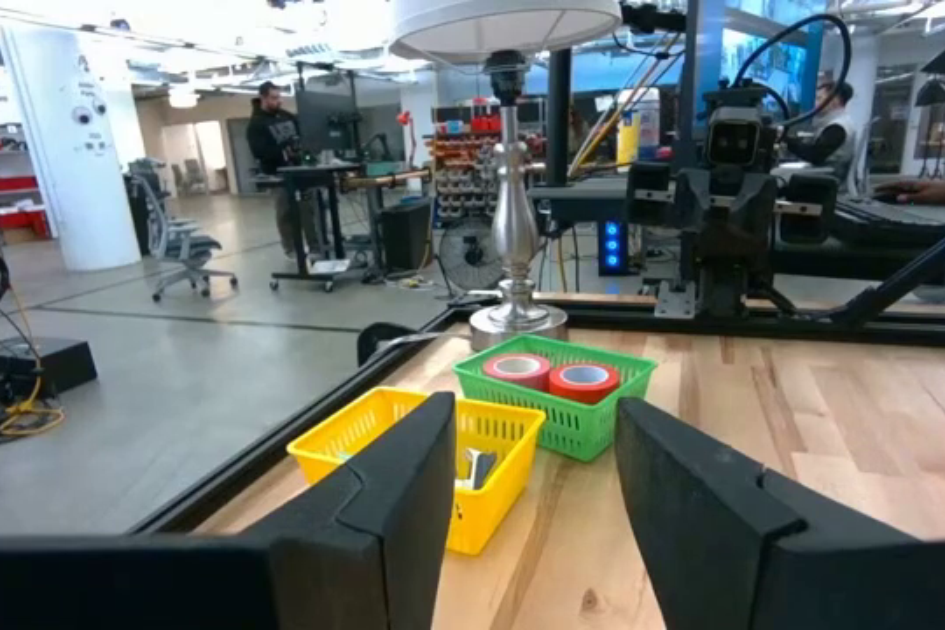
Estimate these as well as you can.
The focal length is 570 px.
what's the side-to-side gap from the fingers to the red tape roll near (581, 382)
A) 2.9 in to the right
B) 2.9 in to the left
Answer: A
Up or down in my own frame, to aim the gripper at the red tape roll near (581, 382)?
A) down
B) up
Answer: A
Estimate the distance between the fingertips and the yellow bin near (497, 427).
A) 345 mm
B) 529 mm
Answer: A
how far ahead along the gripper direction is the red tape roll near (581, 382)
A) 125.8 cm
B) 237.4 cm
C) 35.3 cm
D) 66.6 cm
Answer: C
